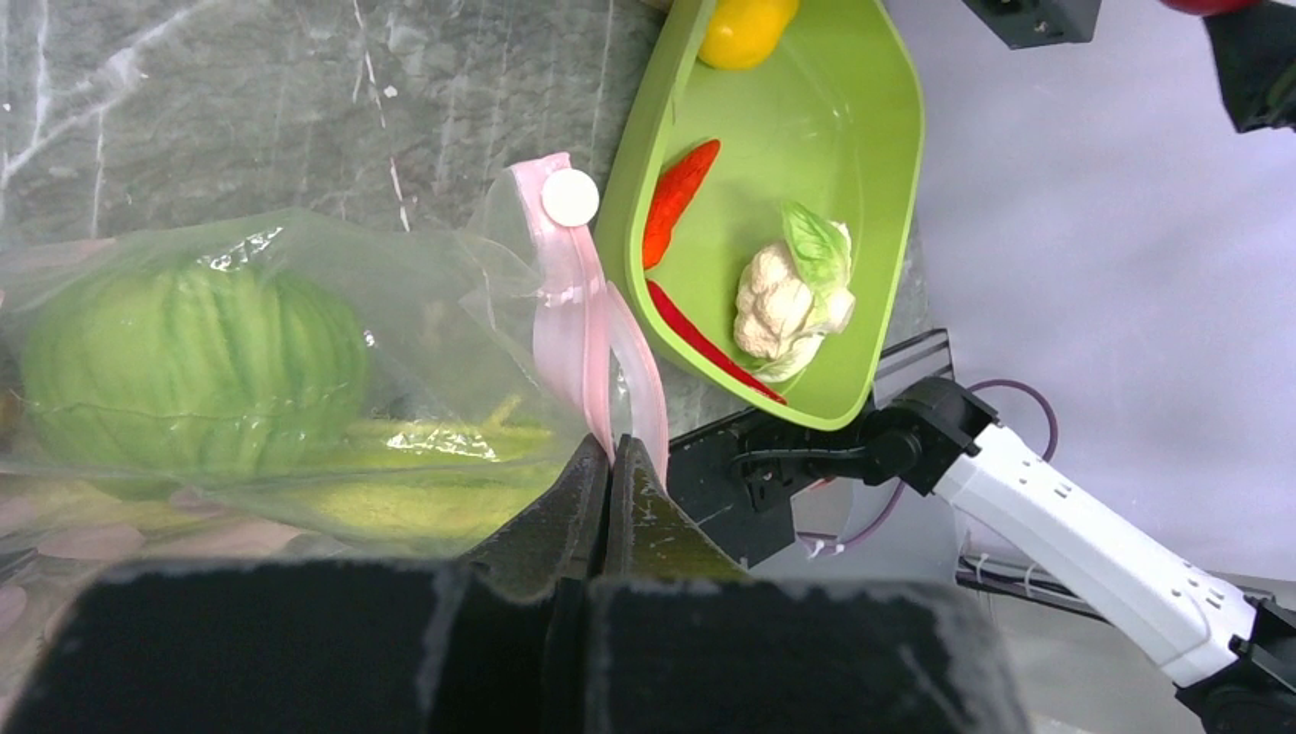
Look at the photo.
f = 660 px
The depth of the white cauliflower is 481 mm.
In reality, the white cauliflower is 86 mm wide.
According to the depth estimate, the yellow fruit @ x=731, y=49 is 485 mm from the camera.
